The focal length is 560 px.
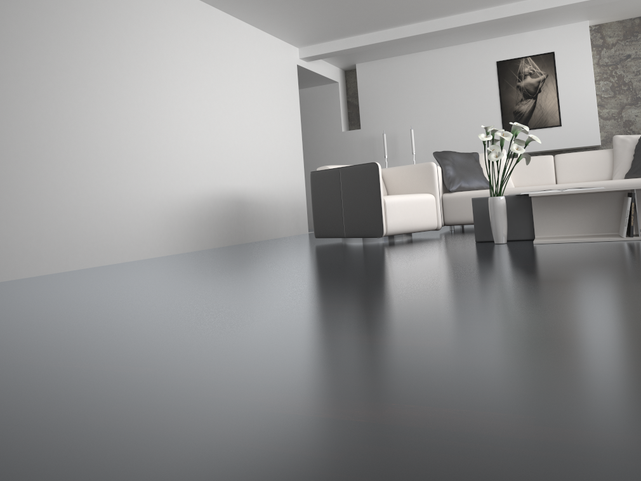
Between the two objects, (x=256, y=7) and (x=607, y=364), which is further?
(x=256, y=7)

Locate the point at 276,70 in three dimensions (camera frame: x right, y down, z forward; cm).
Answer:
(-55, -211, 677)

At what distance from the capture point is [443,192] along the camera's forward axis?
5.65 meters

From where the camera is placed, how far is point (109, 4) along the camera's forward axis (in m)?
4.35

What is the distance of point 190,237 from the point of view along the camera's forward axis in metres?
5.22

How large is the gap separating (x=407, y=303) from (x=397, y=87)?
22.5 feet

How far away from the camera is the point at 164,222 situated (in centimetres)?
490

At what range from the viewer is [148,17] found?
15.6ft

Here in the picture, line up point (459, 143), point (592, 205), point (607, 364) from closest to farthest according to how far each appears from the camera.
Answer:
1. point (607, 364)
2. point (592, 205)
3. point (459, 143)

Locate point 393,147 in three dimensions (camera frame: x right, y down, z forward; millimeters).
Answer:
(1095, -1386, 8243)

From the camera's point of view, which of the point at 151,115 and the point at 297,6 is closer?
the point at 151,115

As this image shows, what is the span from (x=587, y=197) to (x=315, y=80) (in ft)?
17.8

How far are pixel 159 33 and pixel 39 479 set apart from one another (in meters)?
4.78

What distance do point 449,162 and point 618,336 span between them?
14.9 feet

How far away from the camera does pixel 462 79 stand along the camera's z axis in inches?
304

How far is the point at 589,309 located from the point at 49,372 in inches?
52.6

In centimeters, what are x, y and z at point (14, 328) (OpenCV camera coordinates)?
(-99, 28, 186)

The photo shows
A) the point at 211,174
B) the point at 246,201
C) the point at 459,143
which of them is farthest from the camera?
the point at 459,143

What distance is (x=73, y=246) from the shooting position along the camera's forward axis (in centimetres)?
405

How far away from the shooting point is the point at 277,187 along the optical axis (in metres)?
6.70

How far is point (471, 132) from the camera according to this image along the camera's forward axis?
7.74 meters

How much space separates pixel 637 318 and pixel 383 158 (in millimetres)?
7098

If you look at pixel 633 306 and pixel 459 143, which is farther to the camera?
pixel 459 143
